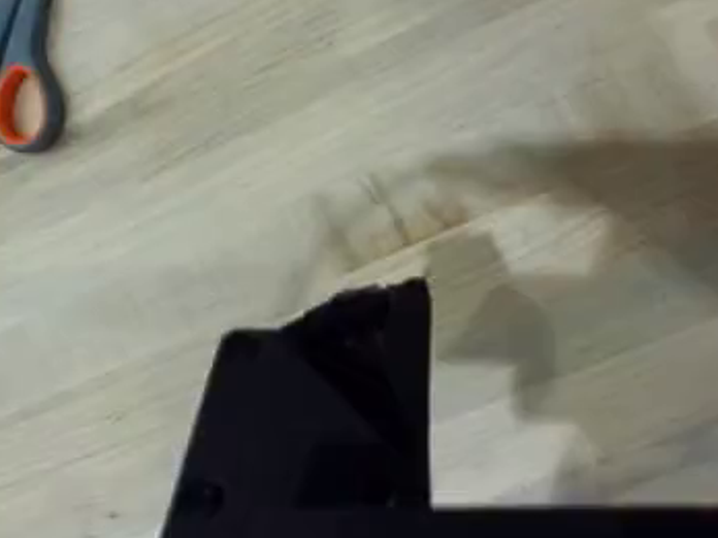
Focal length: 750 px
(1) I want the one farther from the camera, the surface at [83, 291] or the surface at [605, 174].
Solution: the surface at [83, 291]
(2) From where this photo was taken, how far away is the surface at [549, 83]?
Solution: 37.4 cm
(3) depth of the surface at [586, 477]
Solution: 37.7 cm
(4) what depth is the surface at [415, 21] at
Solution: 38.9 cm
